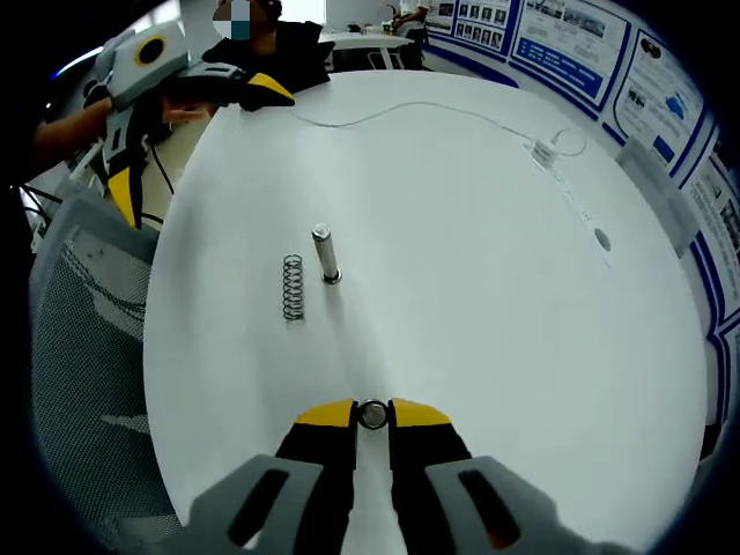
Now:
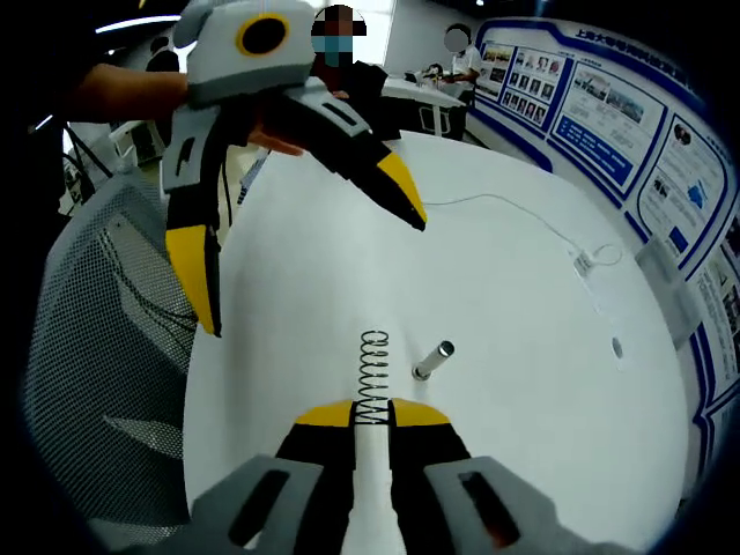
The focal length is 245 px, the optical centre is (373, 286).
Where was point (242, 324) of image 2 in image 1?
[177, 275]
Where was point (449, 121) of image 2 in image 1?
[401, 61]
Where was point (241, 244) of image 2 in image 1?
[177, 212]
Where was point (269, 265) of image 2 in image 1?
[198, 219]
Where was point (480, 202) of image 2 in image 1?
[411, 112]
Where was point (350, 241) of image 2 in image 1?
[266, 176]
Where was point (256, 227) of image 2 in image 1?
[188, 194]
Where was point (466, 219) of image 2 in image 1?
[392, 128]
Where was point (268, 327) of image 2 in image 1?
[195, 270]
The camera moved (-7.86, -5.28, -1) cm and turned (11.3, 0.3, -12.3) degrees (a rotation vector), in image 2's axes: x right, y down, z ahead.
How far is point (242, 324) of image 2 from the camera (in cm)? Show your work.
Match in image 1: (177, 275)
Lens distortion: too large to triangulate
Depth ≈ 20.6 cm
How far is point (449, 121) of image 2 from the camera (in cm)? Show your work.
Match in image 1: (401, 61)
Lens distortion: too large to triangulate
Depth ≈ 188.8 cm
